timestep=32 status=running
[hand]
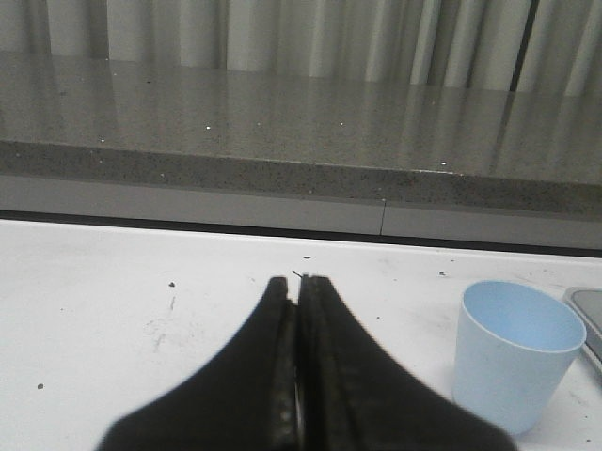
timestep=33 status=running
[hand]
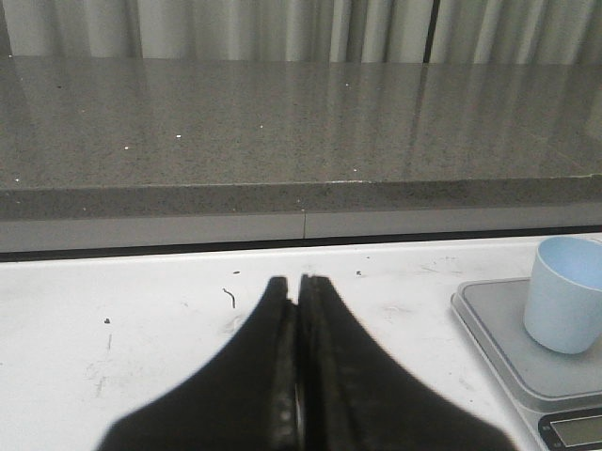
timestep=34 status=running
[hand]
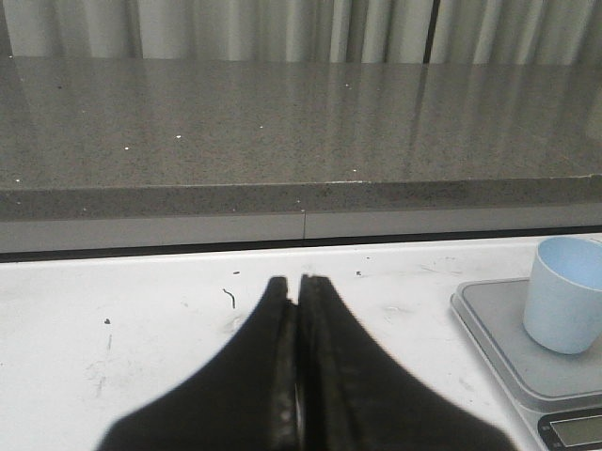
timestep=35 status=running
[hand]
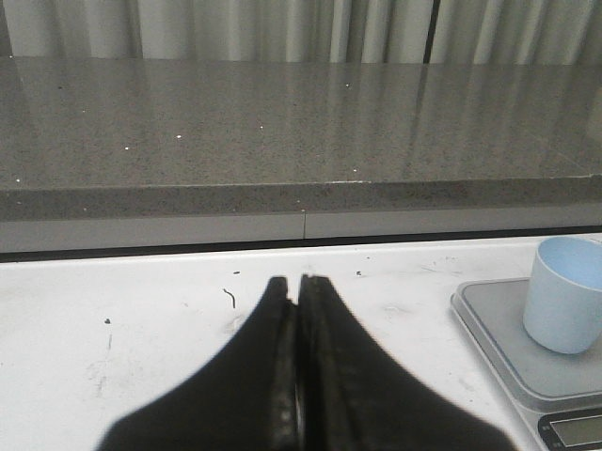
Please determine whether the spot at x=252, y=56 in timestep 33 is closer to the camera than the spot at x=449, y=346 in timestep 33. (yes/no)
no

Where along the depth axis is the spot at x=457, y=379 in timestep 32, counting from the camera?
324 mm

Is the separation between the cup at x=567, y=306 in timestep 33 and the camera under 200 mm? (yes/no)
no

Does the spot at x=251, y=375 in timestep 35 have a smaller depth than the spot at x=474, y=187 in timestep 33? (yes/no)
yes

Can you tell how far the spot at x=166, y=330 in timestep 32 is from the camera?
385 mm

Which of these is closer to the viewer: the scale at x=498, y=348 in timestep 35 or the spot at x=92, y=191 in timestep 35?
the scale at x=498, y=348 in timestep 35

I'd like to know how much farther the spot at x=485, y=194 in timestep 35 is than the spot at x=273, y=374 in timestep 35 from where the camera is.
518 mm

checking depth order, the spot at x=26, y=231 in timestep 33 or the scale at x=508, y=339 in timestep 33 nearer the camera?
the scale at x=508, y=339 in timestep 33

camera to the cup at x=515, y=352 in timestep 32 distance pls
273 mm

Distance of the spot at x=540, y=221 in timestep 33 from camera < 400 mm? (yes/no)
no

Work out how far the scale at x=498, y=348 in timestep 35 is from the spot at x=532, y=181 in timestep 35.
268 mm

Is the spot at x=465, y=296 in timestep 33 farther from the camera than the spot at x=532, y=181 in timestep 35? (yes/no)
no

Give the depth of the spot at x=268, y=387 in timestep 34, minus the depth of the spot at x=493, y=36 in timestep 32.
-1013 mm

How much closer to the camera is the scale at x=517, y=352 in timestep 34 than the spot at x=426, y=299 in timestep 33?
111 mm

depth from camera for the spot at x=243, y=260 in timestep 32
495 mm

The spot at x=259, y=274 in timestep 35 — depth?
548 mm

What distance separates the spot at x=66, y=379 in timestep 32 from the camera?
331 mm

